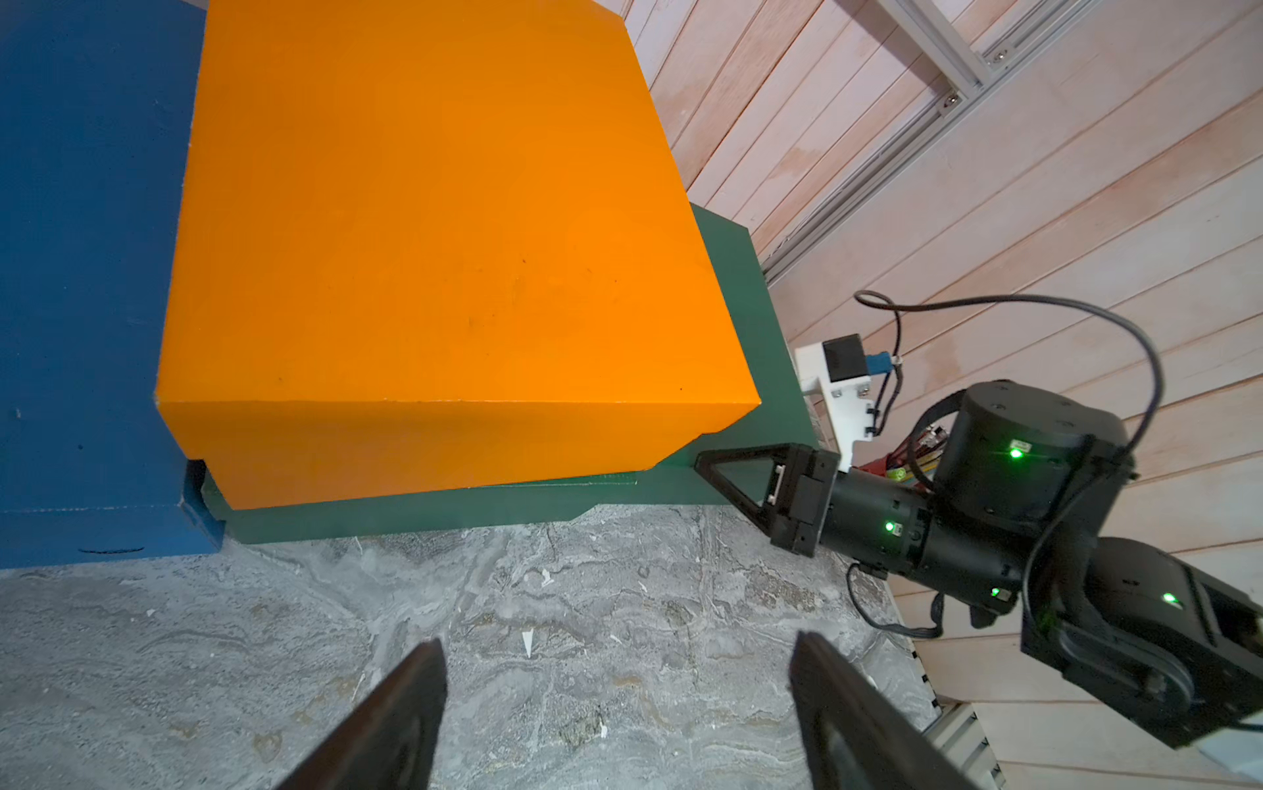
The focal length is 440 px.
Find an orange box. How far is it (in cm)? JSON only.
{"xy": [449, 314], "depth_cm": 17.4}
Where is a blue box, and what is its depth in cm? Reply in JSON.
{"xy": [99, 64], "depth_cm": 26.2}
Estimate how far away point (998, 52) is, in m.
0.573
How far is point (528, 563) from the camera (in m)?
0.385
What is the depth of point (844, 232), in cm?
76.6
